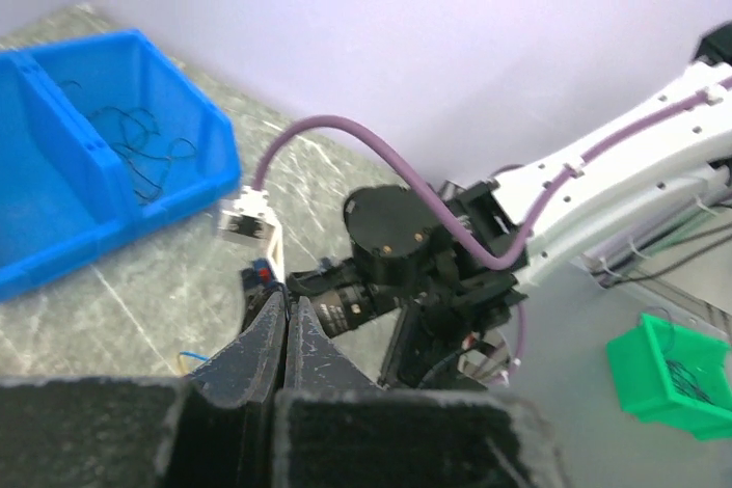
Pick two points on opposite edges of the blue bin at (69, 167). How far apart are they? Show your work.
True size ≈ 24.8 cm
Edges: (14, 52), (108, 250)
Size in pixels = √((108 - 14)² + (250 - 52)²) = 219 px
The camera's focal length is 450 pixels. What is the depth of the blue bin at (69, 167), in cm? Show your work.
Distance from the camera = focal length × true size / size in pixels = 450 × 24.8 / 219 = 51.0 cm
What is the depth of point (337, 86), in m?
0.72
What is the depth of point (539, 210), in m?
0.34
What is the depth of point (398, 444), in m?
0.03
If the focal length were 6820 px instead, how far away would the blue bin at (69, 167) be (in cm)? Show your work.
Distance from the camera = focal length × true size / size in pixels = 6820 × 24.8 / 219 = 772.3 cm
